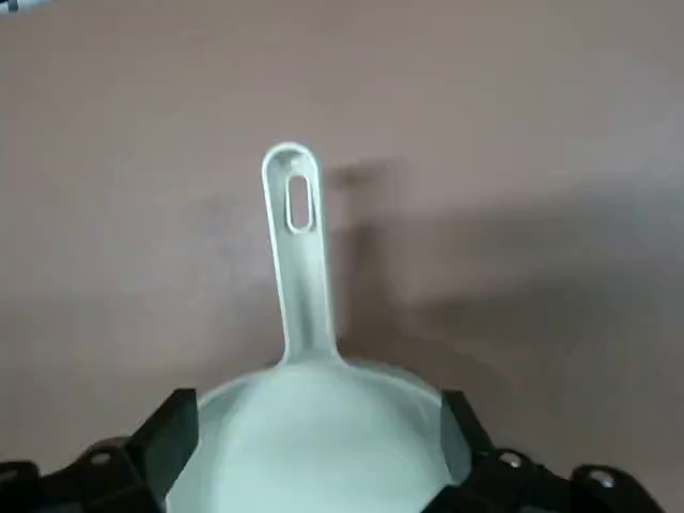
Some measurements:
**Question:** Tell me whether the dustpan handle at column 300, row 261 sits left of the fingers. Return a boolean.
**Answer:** true

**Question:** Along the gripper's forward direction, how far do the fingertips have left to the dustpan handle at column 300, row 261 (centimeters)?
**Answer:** The approach-axis offset between the TCP and the dustpan handle at column 300, row 261 is 9.4 centimeters.

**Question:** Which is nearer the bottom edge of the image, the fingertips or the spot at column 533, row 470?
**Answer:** The spot at column 533, row 470 is closer to the bottom edge than the fingertips.

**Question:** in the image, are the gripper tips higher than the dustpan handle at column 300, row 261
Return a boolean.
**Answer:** False.

